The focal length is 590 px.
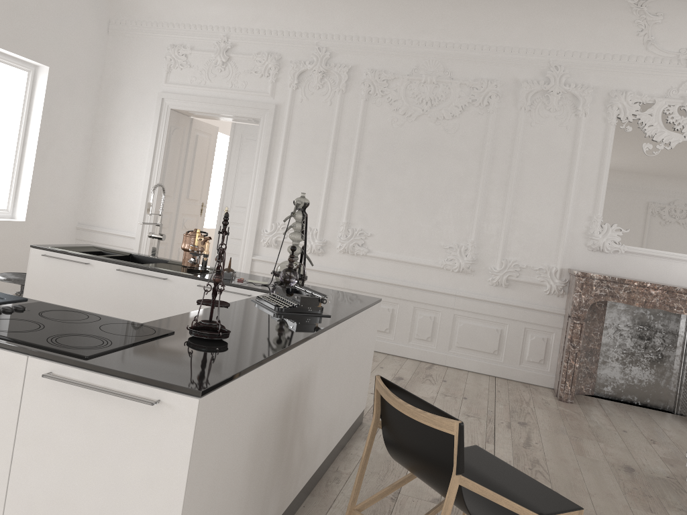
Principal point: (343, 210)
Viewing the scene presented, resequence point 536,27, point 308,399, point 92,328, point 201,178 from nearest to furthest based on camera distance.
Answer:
point 92,328 < point 308,399 < point 536,27 < point 201,178

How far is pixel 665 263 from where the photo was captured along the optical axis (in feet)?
19.2

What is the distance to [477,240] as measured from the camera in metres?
6.31

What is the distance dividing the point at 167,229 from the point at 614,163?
5.38m

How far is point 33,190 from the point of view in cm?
676

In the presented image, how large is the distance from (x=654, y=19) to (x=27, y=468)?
243 inches

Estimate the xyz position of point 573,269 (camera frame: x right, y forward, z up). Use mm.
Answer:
(2344, 6033, -602)

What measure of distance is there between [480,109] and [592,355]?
9.14 feet

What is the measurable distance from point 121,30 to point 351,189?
3.66m

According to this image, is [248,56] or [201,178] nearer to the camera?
[248,56]

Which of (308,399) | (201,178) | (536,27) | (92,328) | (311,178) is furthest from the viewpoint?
(201,178)

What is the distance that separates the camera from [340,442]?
3.57m

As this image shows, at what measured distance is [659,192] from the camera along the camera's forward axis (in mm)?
5898

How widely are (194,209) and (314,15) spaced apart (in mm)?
3150

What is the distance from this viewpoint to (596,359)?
19.8 ft

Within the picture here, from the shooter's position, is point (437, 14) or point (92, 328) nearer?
point (92, 328)

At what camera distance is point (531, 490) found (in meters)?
2.50

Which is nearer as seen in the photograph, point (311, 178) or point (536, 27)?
point (536, 27)

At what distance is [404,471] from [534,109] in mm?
4122

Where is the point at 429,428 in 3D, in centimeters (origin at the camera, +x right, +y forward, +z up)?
(33, 226, -83)

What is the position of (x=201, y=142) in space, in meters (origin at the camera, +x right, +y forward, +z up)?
(-1.94, 8.10, 0.92)

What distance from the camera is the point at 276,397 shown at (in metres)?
2.28

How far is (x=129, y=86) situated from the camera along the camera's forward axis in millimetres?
7476
